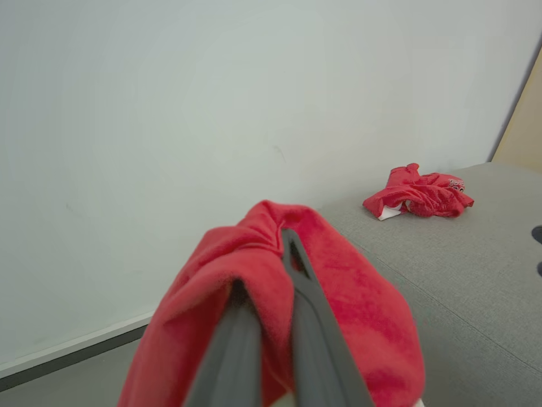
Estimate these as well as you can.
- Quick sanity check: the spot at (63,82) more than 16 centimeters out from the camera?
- yes
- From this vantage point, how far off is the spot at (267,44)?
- ~54.3 centimeters
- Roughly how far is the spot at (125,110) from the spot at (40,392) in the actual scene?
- ~59.9 centimeters
